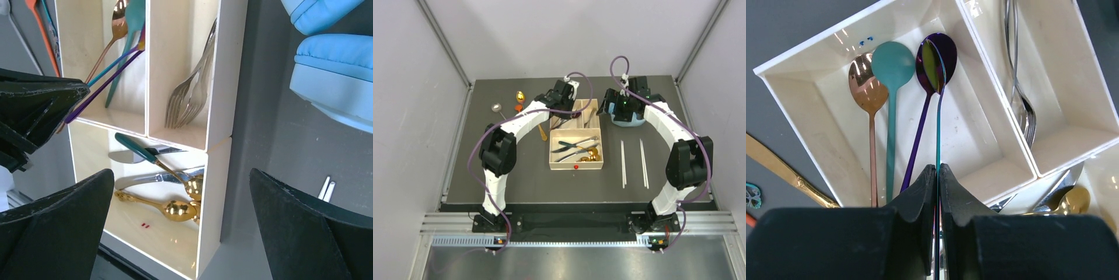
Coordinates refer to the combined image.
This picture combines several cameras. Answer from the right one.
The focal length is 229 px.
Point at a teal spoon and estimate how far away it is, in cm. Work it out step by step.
Pixel: (893, 67)
Opposite edges: (893, 41), (893, 190)
Apparent size = 190 - 41 = 149 px
Physical size ~ 15.0 cm
Depth = focal length * physical size / apparent size = 229 * 15.0 / 149 = 23.1 cm
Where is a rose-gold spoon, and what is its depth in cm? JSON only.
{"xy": [869, 93], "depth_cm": 21.8}
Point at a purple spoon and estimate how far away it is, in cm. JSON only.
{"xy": [918, 140], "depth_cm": 22.2}
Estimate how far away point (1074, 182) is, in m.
0.248
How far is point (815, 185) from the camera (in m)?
0.247
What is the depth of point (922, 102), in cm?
23.2
